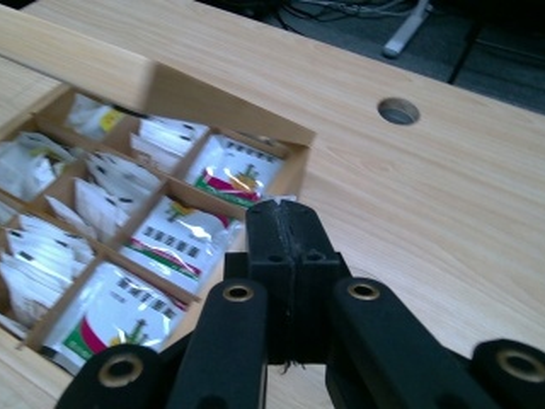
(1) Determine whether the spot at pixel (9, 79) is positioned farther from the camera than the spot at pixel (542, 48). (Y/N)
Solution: N
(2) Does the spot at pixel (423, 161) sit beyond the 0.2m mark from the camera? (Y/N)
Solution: Y
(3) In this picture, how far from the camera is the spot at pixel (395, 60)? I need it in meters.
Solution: 1.71
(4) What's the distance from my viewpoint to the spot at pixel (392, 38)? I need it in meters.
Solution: 1.74
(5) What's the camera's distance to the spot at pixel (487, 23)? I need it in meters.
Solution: 1.90
